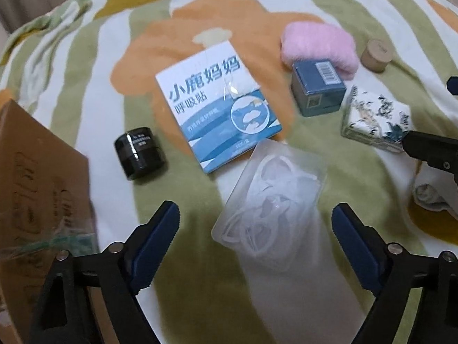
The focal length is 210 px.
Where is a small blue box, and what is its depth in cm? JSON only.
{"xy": [318, 89], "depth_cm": 16.0}
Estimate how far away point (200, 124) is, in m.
0.146
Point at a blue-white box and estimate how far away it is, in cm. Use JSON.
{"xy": [222, 112], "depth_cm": 14.9}
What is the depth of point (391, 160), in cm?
15.8
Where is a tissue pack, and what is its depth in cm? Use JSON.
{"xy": [376, 120], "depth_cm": 15.4}
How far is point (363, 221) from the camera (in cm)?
13.5
